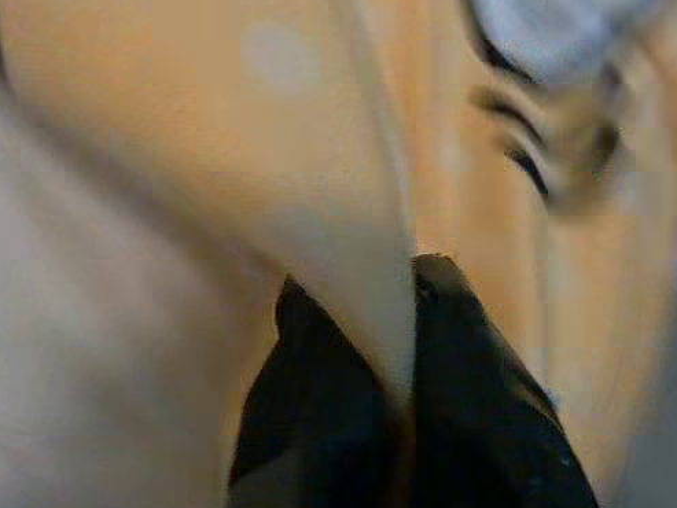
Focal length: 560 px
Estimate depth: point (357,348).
64 millimetres

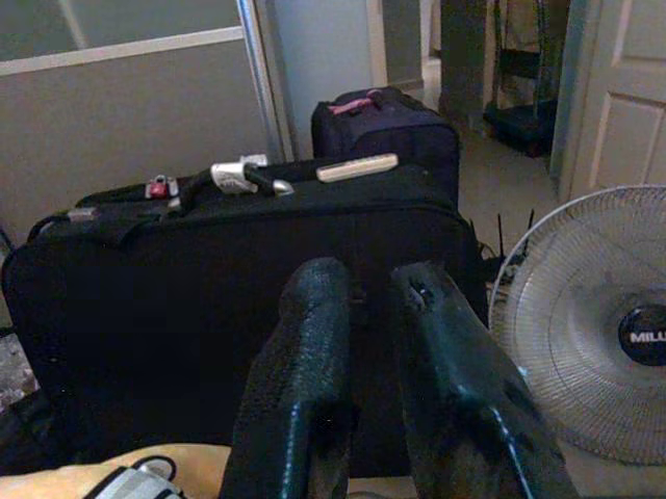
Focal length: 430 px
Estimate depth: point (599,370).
667 millimetres

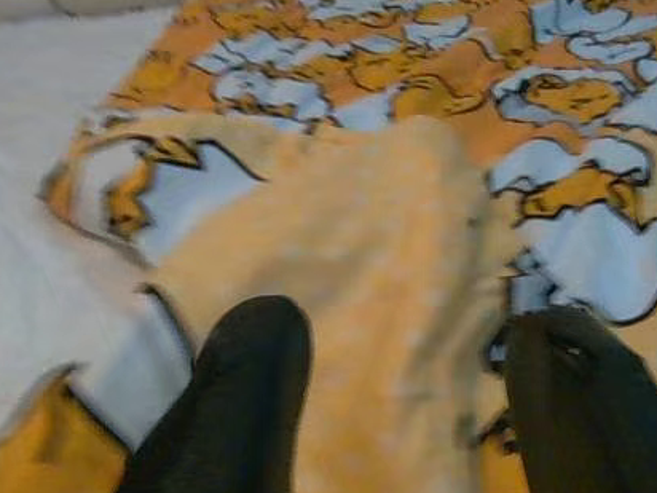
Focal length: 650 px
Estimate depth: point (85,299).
471 millimetres

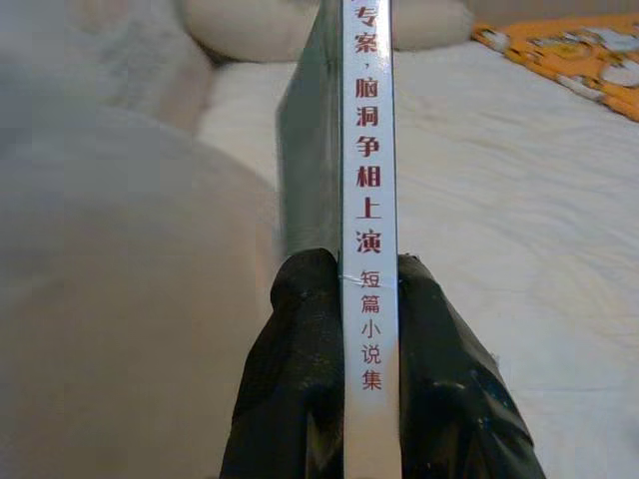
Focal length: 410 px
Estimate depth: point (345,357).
69 millimetres

